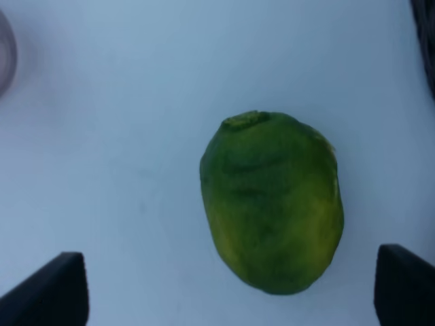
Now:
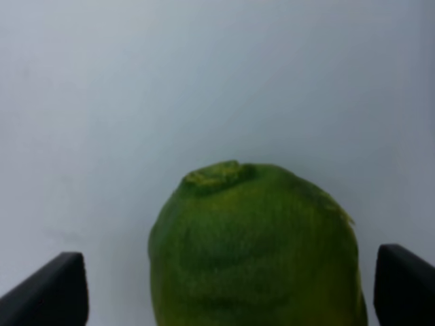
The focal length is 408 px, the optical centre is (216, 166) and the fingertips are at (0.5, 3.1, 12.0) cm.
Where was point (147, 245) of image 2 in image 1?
[199, 168]
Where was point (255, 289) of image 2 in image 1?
[268, 183]
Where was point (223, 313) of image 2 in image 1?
[249, 199]
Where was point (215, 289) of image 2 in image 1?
[244, 183]
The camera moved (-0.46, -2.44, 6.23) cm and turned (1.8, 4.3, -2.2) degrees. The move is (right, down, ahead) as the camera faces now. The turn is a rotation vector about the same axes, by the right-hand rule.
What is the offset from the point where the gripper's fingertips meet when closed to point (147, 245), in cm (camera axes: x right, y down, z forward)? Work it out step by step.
Match in image 1: (199, 168)
Lens distortion: small
With the camera's turn undone = (199, 168) rotated by (-1.8, -4.3, 2.2) degrees = (168, 180)
Parallax in y = 180 - 245 = -65 px
Pixels from centre = 180 - 166 = 14 px
Depth = (focal length × move down - pixels from centre × move ahead) / parallax = (408 × (-2.44) - 14 × 6.23) / (-65) = (-995.52 - 87.22) / (-65) = -1082.74 / (-65) = 16.7 cm
Right of the camera = (x - centre x) × depth / focal length = (147 - 216) × 16.7 / 408 = -2.8 cm
Down from the camera = (y - centre y) × depth / focal length = (245 - 166) × 16.7 / 408 = 3.2 cm
Offset = (right, down, depth) - fingertips = (-2.8, 3.2, 16.7) - (0.5, 3.1, 12.0) = (-3.3, 0.1, 4.7) cm
Would closing now pinch that exact spot? no
